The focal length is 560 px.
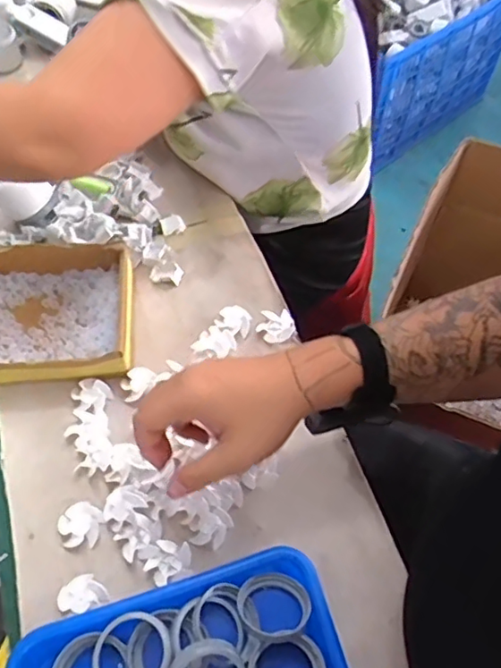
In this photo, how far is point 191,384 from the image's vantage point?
1.427 feet

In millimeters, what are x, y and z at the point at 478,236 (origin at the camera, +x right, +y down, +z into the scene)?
(577, -247, 1403)

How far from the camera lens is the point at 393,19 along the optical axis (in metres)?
1.74

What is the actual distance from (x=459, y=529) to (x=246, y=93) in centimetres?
52.7

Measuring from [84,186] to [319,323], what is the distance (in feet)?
1.48

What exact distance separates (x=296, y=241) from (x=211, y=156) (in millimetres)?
204

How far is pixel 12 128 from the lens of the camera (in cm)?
50.0

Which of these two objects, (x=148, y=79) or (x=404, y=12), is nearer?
(x=148, y=79)

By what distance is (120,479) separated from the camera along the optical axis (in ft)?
1.75

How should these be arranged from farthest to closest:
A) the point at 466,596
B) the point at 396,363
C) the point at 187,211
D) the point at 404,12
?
the point at 404,12 > the point at 187,211 > the point at 466,596 > the point at 396,363

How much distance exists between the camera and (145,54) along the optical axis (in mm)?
508

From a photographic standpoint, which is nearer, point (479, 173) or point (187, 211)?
point (187, 211)

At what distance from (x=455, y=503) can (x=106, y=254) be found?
46.9 centimetres

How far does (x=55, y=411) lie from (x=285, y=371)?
265 mm

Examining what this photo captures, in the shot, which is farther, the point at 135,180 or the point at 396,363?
the point at 135,180

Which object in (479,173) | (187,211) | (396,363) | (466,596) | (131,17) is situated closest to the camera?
(396,363)

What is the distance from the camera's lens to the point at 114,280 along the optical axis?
62.9cm

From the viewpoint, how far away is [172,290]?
660 millimetres

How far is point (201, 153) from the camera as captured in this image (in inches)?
27.16

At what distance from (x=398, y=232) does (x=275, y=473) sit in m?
1.51

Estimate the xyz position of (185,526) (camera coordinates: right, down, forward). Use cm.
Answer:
(-5.8, 17.4, 51.8)

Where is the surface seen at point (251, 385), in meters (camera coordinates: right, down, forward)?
(0.001, 0.039, 0.432)

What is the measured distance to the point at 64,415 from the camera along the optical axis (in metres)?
0.57
